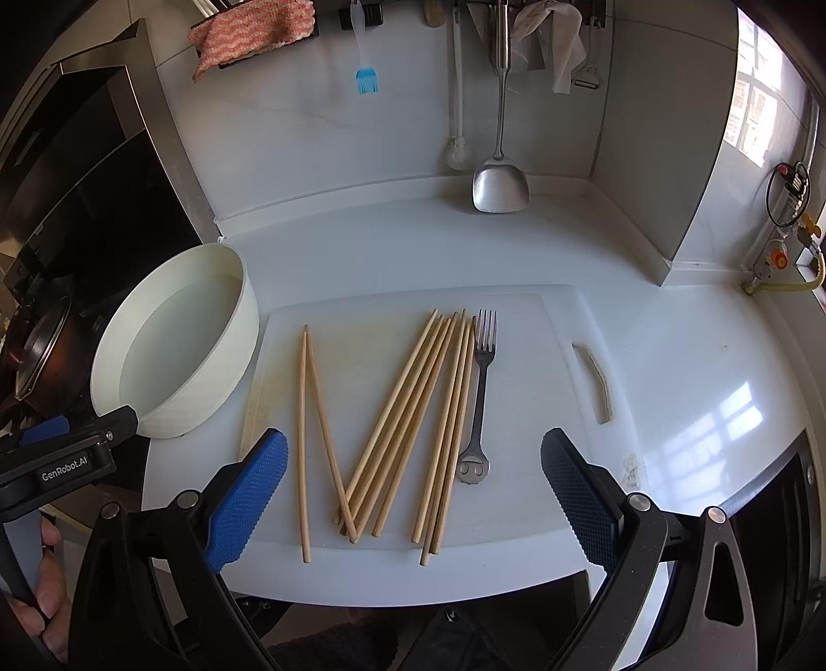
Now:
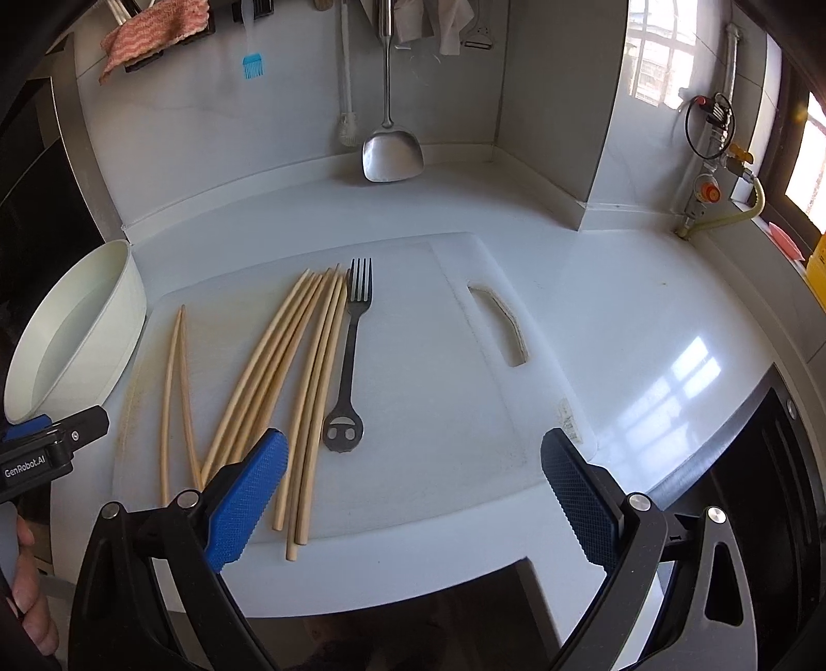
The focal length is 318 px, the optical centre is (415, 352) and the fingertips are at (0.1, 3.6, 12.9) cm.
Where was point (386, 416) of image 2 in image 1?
[505, 457]
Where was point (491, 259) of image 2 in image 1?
[591, 317]
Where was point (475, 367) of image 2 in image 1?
[573, 421]
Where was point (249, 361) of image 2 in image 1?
[389, 395]
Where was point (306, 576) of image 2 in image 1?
[431, 575]
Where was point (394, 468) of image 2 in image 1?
[508, 499]
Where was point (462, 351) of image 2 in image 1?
[565, 406]
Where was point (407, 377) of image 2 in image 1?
[523, 426]
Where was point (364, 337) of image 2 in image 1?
[490, 386]
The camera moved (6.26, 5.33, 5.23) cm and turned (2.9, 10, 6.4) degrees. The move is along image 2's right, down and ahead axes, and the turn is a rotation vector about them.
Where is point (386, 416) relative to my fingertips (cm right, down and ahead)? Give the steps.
Same point in image 1: (505, 457)
Lens distortion: too large to triangulate
Depth by eye ~ 20.8 cm
Right of the camera = (x - centre x) * depth / focal length = (386 - 415) * 20.8 / 318 = -1.9 cm
Down from the camera = (y - centre y) * depth / focal length = (416 - 352) * 20.8 / 318 = 4.2 cm
Offset = (right, down, depth) - fingertips = (-1.9, 4.2, 20.8) - (0.1, 3.6, 12.9) = (-2.0, 0.6, 7.9) cm
Would closing now pinch that exact spot? no
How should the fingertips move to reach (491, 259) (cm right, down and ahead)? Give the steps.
Same point in image 1: (591, 317)
Lens distortion: large, but it has little effect on this depth
Corrected for the turn = (591, 317) rotated by (-2.9, -10, -6.4) degrees = (520, 320)
Disparity in y = 320 - 259 = 61 px
Pixels from centre = 320 - 352 = -32 px
Depth = (focal length * move down - pixels from centre * move ahead) / disparity = (318 * 5.33 - (-32) * 5.23) / 61 = (1694.94 - (-167.36)) / 61 = 1862.3 / 61 = 30.5 cm
Right of the camera ~ 7.7 cm
Down from the camera ~ -9.3 cm
Offset = (right, down, depth) - fingertips = (7.7, -9.3, 30.5) - (0.1, 3.6, 12.9) = (7.6, -12.9, 17.6) cm
Would closing now pinch that exact spot? no
